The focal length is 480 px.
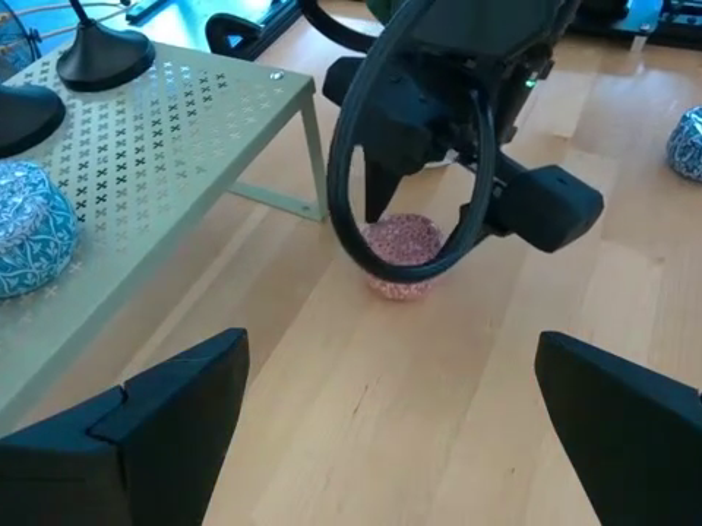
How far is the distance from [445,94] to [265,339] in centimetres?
21.6

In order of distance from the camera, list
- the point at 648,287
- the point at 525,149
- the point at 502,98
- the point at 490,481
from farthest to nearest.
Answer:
the point at 525,149
the point at 648,287
the point at 490,481
the point at 502,98

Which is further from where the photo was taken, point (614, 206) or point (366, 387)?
point (614, 206)

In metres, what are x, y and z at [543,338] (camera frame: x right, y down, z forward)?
(0.043, 0.017, 0.106)

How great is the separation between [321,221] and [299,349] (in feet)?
0.412

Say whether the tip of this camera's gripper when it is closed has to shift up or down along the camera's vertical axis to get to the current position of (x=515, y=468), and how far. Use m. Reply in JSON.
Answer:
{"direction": "down", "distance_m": 0.105}

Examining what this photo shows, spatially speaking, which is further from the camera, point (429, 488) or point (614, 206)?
point (614, 206)

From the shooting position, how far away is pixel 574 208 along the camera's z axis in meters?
0.243

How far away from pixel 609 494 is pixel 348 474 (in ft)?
0.767

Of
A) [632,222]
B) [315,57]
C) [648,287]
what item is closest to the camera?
[648,287]

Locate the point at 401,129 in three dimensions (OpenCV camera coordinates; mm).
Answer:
(24, -64, 229)

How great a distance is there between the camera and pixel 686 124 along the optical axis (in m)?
0.396

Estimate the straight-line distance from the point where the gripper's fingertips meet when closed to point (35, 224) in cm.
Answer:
17.8

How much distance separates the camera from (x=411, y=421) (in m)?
0.308

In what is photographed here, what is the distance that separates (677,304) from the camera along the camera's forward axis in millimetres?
342

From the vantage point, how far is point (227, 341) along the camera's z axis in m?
0.097

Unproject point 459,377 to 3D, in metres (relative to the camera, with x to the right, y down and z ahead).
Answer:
(0.074, 0.078, 0.323)

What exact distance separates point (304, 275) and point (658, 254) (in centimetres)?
27.8

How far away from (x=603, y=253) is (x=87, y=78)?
400mm

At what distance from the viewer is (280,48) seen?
605mm

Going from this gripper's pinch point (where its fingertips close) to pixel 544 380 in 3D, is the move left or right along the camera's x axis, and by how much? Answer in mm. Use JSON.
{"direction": "right", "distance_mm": 33}

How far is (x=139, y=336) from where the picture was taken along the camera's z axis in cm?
36.5

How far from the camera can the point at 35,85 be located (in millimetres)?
309

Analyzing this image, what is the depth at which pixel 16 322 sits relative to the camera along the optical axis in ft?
0.691

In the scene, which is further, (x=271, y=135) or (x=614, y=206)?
(x=614, y=206)

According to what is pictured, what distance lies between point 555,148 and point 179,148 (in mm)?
344

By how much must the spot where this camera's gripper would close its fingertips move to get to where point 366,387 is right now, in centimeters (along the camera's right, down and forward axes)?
(0.1, 6.6, 21.5)
